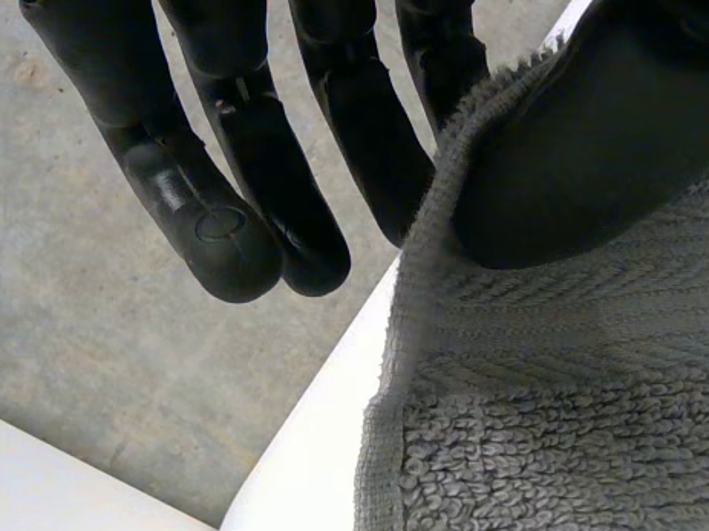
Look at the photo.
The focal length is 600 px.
Q1. Point (x=81, y=392) — depth?
(a) 114.5 centimetres (b) 66.0 centimetres
A1. b

Q2. Estimate the distance between the camera and point (x=303, y=465).
(a) 50.9 centimetres (b) 30.9 centimetres (c) 137.8 centimetres (d) 83.8 centimetres
A2. a

Q3. Point (x=176, y=499) from point (x=81, y=392), distance?
(a) 31.2 centimetres (b) 15.8 centimetres (c) 61.3 centimetres
A3. b

Q4. Can you tell how far point (x=176, y=499) is from the camera?
(a) 231.2 centimetres (b) 125.6 centimetres (c) 68.2 centimetres
A4. c

Q5. i need the depth for point (x=368, y=256)
(a) 313.5 centimetres (b) 677.4 centimetres (c) 67.1 centimetres (d) 145.1 centimetres
A5. c

Q6. Estimate the camera's range to point (x=195, y=401).
(a) 138.9 centimetres (b) 67.2 centimetres
A6. b

Q7. Kindly provide the distance between point (x=369, y=340) and point (x=221, y=485).
(a) 55.2 centimetres (b) 27.7 centimetres
A7. b

